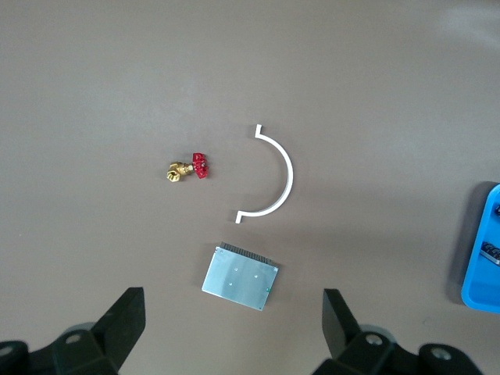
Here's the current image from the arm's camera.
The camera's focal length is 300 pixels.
would the small grey metal box be more than 0.1 m across
Yes or no?
=> Yes.
Checking: how far is the white curved plastic bracket from my camera right now?
=> 0.592 m.
Please tell me the depth of the small grey metal box as seen from the camera.
=> 0.603 m.
From the small grey metal box at (239, 277), how far is the white curved plastic bracket at (290, 174)?
=> 0.228 m.
